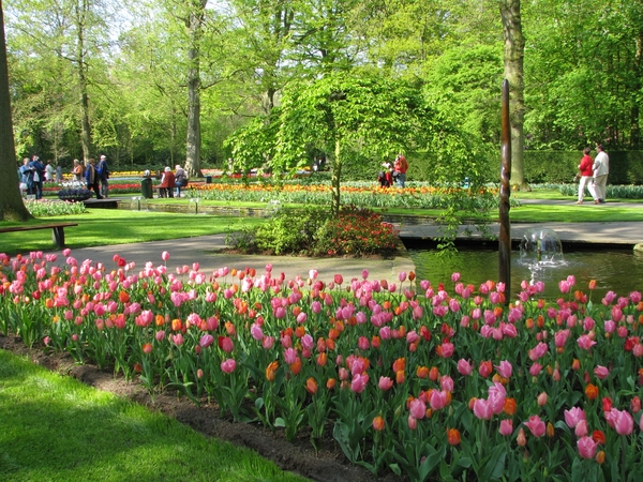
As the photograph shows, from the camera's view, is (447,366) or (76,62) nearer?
(447,366)

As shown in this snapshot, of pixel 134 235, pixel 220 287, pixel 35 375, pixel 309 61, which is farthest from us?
pixel 309 61

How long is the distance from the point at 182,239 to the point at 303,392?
9.32m

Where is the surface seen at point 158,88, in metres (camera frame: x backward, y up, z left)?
(-36.62, 8.77, 9.39)

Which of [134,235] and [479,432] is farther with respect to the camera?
[134,235]

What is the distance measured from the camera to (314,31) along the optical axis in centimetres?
3412

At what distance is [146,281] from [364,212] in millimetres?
5832

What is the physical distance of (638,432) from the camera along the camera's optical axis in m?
2.93

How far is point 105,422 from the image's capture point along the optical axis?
3477 mm

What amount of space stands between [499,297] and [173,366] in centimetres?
218

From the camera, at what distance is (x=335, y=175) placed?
34.4 ft

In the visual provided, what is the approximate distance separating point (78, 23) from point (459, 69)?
66.3 ft

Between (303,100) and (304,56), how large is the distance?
24566mm

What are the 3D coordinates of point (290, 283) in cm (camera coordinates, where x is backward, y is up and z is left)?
(-483, -32, 23)

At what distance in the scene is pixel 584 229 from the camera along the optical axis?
12688 mm

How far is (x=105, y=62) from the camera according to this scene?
3603cm

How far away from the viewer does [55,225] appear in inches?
418

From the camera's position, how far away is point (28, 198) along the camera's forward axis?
2200 cm

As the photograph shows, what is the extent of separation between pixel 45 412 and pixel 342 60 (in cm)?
3102

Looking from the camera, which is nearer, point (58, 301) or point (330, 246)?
point (58, 301)

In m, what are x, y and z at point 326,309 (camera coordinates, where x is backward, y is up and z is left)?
(-4.88, -0.52, -0.04)

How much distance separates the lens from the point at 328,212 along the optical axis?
35.4 feet

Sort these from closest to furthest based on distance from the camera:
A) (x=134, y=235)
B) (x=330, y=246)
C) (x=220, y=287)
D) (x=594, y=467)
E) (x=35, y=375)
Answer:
(x=594, y=467) < (x=35, y=375) < (x=220, y=287) < (x=330, y=246) < (x=134, y=235)
